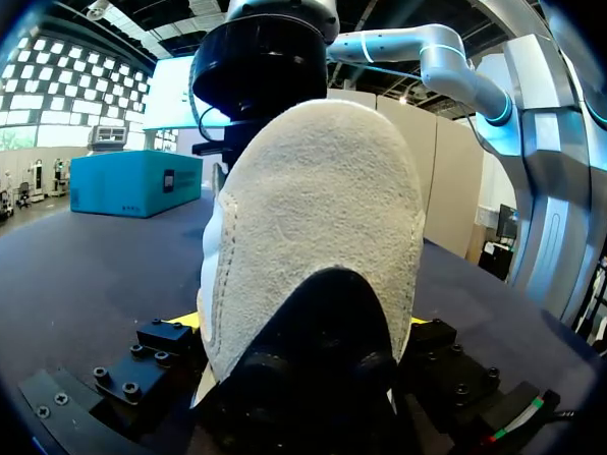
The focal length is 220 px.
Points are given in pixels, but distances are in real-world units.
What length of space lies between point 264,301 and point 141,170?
16.99 inches

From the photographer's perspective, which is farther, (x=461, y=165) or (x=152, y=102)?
(x=461, y=165)

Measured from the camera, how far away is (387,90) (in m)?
4.359

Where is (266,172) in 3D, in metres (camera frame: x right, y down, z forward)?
(-0.011, -0.016, 0.062)

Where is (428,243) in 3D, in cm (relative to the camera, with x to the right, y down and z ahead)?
(27.9, 3.6, 42.5)

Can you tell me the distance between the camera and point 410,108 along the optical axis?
1.952 meters

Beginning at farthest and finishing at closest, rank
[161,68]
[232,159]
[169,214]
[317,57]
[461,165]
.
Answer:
1. [461,165]
2. [161,68]
3. [169,214]
4. [232,159]
5. [317,57]

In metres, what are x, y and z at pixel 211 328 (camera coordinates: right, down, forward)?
(-0.030, 0.033, 0.060)

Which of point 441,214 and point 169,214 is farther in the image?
point 441,214

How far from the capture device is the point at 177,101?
1222 millimetres

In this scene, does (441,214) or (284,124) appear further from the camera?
(441,214)

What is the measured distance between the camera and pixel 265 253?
59mm

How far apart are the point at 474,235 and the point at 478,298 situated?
2910 mm

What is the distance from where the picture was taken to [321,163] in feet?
0.200

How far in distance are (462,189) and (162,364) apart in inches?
117.31

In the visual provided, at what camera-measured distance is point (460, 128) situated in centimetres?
194.6

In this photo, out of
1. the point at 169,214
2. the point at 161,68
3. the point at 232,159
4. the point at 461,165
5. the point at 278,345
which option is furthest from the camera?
the point at 461,165

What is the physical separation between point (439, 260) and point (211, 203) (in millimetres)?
613

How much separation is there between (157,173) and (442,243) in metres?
2.881

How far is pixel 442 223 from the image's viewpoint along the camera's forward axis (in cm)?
227.1

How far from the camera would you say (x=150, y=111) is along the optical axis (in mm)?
1174

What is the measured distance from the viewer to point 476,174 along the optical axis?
6.785ft

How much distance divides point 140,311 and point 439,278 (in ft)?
1.084
